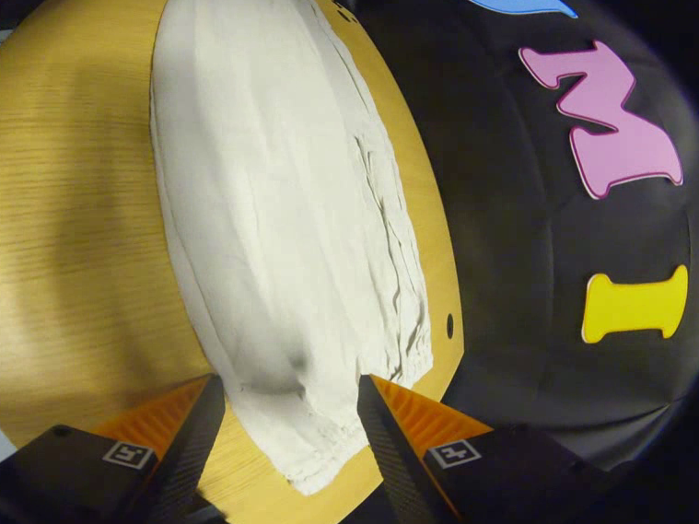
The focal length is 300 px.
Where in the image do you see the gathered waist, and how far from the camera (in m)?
(405, 348), 0.333 m

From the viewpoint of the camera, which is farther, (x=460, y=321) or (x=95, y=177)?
(x=460, y=321)

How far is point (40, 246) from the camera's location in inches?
2.79

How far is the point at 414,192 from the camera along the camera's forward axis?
496mm

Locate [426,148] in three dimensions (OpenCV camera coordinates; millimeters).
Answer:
(200, -303, 654)

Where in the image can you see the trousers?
(281, 192)

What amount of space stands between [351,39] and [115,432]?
2.541 ft

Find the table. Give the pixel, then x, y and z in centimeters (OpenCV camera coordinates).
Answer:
[60,219], at (-12.2, -2.1, 7.9)

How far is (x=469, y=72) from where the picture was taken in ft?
1.658

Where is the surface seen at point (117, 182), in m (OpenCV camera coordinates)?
(-0.109, -0.044, 0.104)

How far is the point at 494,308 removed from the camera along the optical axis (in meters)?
0.647

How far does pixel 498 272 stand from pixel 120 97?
714mm

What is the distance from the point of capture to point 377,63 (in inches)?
22.10

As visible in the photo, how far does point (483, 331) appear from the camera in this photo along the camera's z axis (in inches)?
26.70

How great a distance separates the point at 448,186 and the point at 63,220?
27.51 inches

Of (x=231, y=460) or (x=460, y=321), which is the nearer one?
(x=231, y=460)

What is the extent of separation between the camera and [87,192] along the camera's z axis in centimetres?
9.1

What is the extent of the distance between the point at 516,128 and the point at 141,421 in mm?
726

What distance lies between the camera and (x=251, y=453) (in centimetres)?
14.6

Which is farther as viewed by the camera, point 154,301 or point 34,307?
point 154,301
